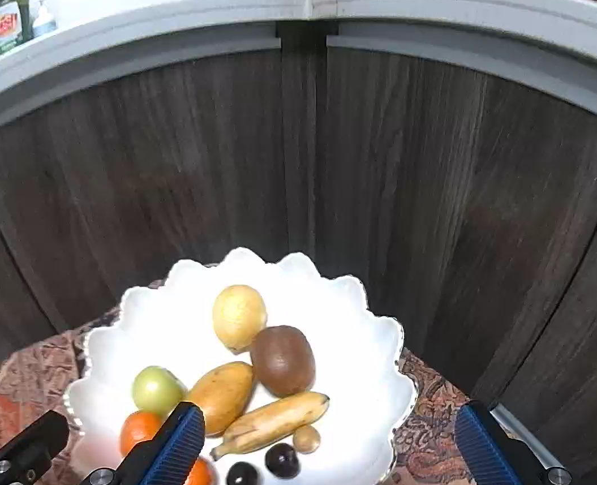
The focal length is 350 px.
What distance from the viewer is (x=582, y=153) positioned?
0.177m

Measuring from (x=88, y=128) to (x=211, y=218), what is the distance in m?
0.216

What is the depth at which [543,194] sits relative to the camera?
21.6 cm

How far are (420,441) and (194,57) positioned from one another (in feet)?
1.511

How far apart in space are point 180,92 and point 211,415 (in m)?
0.347

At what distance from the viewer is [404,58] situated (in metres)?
0.295

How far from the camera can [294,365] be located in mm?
270

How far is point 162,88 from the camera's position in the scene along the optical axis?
360 mm

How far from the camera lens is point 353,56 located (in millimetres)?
355

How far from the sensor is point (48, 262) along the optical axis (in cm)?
37.1

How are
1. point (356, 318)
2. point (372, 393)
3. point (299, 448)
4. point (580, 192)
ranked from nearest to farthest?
point (580, 192)
point (299, 448)
point (372, 393)
point (356, 318)

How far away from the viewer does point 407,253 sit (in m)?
0.382

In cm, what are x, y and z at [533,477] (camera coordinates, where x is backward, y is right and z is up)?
(-5.6, 5.7, -5.4)

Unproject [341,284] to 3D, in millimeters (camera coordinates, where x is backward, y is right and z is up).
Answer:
(-323, 40, -39)

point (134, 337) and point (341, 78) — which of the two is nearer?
point (134, 337)

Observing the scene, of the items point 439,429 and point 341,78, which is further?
point 341,78

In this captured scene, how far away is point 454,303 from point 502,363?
82 mm

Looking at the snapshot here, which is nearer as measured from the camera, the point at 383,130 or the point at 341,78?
the point at 383,130

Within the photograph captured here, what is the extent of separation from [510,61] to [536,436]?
0.359 m

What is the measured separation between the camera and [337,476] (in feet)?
0.683

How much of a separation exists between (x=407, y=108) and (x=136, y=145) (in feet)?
0.992

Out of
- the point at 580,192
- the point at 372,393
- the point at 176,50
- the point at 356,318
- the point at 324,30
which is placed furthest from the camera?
the point at 324,30

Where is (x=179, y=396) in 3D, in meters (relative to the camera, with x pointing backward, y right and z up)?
(-0.260, -0.103, -0.124)
